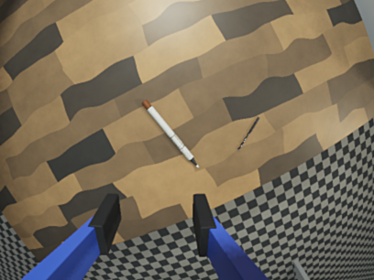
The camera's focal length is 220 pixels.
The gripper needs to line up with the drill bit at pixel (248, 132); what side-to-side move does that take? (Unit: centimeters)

right 13.8 centimeters

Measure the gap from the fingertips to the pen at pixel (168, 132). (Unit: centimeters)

21.0 centimeters

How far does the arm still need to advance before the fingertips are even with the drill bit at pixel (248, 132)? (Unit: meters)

0.214 meters

